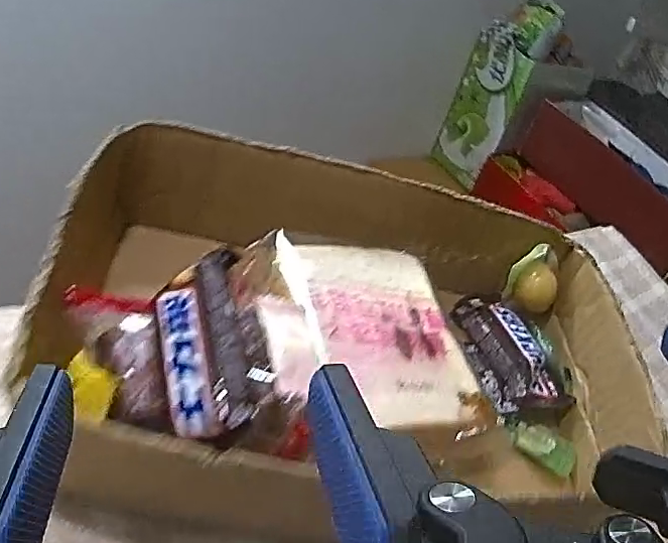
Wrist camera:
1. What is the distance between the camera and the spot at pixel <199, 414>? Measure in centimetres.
Roughly 18.5 centimeters.
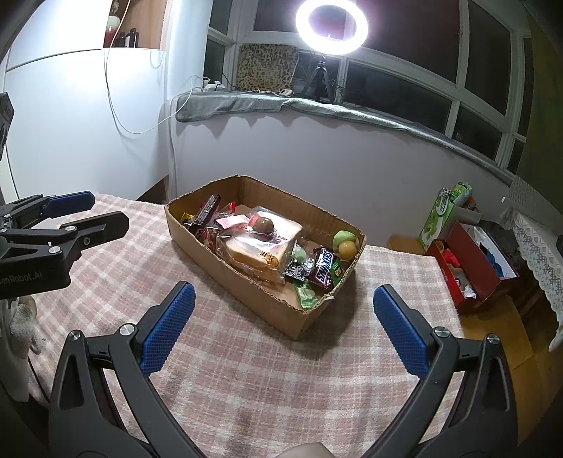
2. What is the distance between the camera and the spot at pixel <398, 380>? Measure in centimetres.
Roughly 16.9 centimeters.
